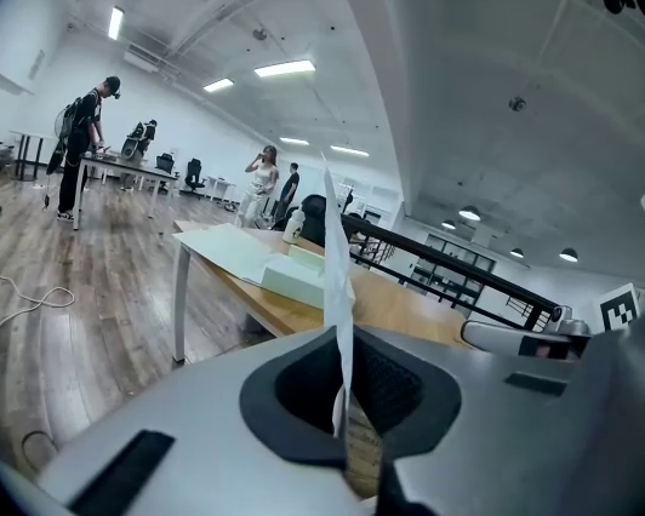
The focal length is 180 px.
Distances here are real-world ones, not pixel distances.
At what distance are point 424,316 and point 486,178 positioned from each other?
501.1cm

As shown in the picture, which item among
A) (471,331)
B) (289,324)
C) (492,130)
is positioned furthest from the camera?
(492,130)

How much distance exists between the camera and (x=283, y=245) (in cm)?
90.7

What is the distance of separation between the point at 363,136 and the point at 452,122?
2.624 m

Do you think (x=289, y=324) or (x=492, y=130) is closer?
(x=289, y=324)

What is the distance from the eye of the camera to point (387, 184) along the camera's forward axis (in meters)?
5.259

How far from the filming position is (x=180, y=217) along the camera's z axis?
2.924 m

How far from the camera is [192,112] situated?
3369mm

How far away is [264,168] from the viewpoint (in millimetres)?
2715

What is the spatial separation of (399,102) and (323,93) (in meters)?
2.880

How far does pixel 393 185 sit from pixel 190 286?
221.91 inches

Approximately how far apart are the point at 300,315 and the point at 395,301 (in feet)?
1.514

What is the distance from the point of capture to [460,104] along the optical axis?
186.3 cm

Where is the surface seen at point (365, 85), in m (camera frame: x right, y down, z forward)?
(0.770, -3.284, 2.560)

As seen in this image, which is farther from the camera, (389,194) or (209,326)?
(389,194)

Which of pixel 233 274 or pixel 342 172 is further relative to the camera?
pixel 342 172

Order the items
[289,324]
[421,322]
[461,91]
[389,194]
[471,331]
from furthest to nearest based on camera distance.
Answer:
[389,194]
[461,91]
[421,322]
[289,324]
[471,331]

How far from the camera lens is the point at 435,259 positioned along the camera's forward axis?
3.278ft

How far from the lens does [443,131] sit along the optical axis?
2.616m

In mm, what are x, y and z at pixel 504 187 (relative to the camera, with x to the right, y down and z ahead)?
(4642, -1722, 3182)

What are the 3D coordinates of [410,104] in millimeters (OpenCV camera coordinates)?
(813, -1440, 1266)

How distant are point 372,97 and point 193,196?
5.253 m

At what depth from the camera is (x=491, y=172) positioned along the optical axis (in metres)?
3.018
